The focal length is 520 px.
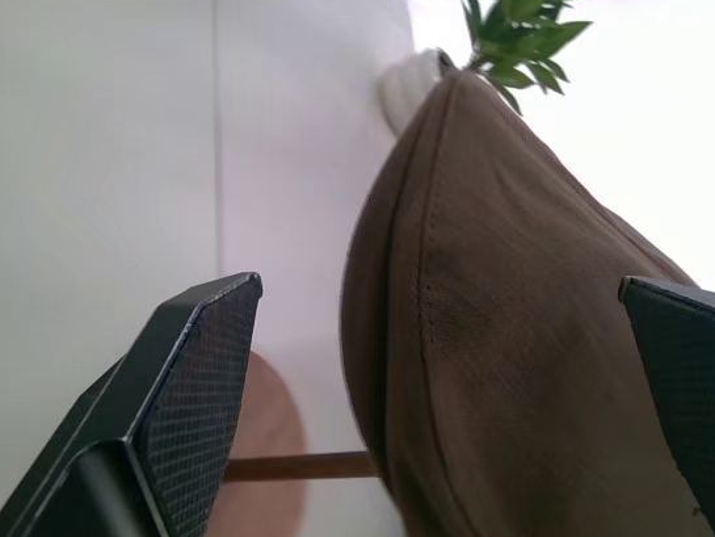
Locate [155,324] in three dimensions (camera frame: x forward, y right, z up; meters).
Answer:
(0.073, -0.028, -0.008)

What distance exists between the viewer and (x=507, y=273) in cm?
11.6

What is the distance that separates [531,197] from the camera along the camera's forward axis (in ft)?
0.413

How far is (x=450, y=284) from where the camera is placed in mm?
111

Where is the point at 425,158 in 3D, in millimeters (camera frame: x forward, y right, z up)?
(120, 16, 26)

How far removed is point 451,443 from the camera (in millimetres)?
100

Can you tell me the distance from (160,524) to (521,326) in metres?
0.081

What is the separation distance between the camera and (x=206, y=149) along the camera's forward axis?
0.372 metres

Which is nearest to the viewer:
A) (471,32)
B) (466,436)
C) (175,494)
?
(175,494)

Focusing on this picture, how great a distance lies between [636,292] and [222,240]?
0.990 feet

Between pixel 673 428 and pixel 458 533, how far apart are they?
41 mm

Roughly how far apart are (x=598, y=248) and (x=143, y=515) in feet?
0.353

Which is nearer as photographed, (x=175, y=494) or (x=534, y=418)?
(x=175, y=494)

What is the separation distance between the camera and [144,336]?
71mm

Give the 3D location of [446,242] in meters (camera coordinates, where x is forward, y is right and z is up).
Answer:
(0.112, 0.019, 0.006)

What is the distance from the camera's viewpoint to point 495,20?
2.026 feet

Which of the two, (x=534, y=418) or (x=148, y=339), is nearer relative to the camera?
(x=148, y=339)

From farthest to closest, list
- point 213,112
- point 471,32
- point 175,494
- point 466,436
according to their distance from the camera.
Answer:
point 471,32
point 213,112
point 466,436
point 175,494

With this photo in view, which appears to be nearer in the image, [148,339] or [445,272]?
[148,339]

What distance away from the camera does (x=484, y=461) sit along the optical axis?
0.330 ft

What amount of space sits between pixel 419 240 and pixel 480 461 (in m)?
0.046

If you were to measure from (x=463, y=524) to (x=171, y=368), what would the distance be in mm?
62

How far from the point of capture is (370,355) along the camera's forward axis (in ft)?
0.364
